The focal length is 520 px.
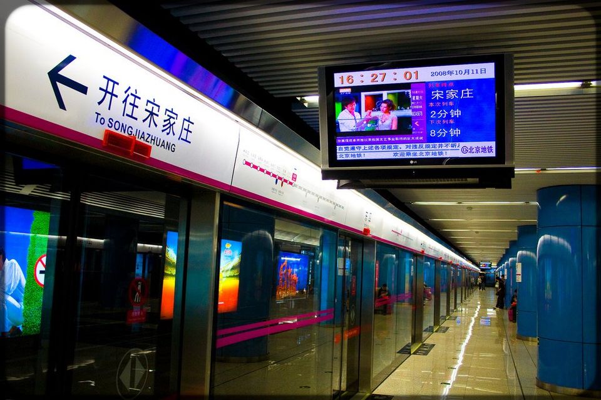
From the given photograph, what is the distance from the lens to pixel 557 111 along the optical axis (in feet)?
14.2

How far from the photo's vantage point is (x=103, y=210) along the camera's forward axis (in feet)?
9.07

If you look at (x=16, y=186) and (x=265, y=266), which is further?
(x=265, y=266)

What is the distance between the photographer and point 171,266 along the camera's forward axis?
3391 mm

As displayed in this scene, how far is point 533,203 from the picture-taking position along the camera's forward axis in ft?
32.4

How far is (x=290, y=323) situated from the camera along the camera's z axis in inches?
197

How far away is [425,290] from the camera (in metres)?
14.6

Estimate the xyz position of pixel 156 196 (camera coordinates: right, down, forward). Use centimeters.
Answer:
(-91, -2, 330)

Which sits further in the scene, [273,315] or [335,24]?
[273,315]

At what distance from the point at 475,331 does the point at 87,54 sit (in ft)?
50.9

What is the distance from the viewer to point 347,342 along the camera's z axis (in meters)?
7.59

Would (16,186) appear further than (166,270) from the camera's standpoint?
No

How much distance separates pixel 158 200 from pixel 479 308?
86.6 ft

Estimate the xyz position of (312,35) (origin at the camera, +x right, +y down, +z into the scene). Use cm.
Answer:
(7, -99, 312)

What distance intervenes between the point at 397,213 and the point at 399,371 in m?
2.82

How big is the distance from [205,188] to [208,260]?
492mm

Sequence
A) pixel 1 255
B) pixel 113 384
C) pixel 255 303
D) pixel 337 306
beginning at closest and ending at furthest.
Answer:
pixel 1 255 < pixel 113 384 < pixel 255 303 < pixel 337 306

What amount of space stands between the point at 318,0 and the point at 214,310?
2077 mm

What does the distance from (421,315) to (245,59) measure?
36.9 ft

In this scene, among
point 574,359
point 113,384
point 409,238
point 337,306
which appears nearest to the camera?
point 113,384

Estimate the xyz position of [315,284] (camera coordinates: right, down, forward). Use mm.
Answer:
(162, 932, 5723)

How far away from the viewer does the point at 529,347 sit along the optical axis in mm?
12281

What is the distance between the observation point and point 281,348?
4.79 meters
